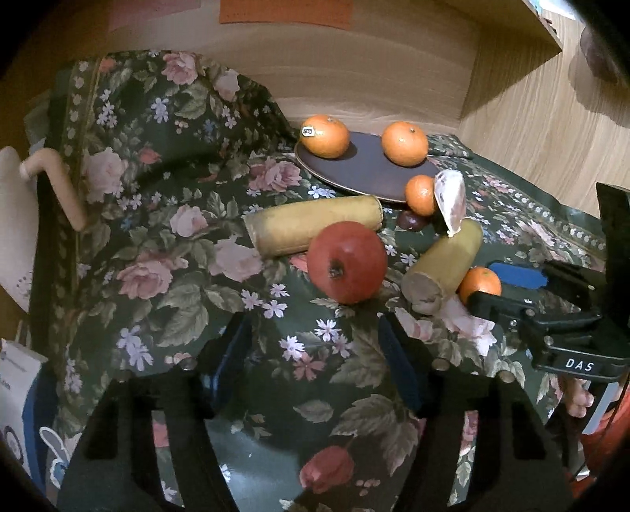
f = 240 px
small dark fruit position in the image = (412, 220)
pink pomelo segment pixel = (451, 201)
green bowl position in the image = not in the image
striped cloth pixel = can't see any striped cloth
